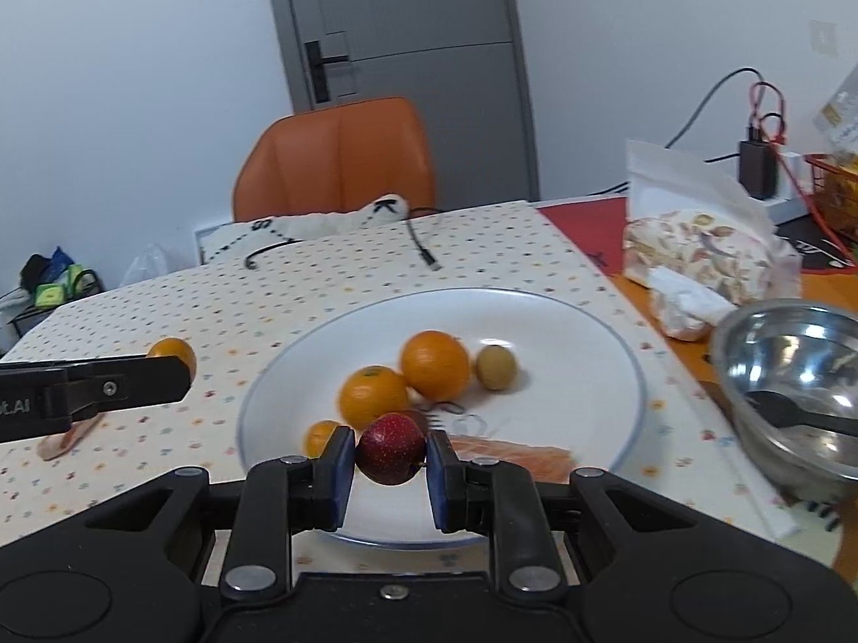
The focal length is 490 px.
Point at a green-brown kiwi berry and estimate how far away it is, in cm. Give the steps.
Pixel: (495, 367)
Edges: (487, 390), (503, 347)
Size in the image = sqrt((503 - 487)^2 + (390 - 347)^2) = 46 px
Real size: about 2.6 cm
Depth = focal length * real size / size in the image = 490 * 2.6 / 46 = 27.7 cm
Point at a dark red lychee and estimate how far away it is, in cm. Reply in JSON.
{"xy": [392, 448], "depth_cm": 12.5}
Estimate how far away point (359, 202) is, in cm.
102.2
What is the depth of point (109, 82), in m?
1.492
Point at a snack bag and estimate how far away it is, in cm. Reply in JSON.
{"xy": [705, 259], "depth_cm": 29.8}
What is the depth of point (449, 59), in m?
1.605
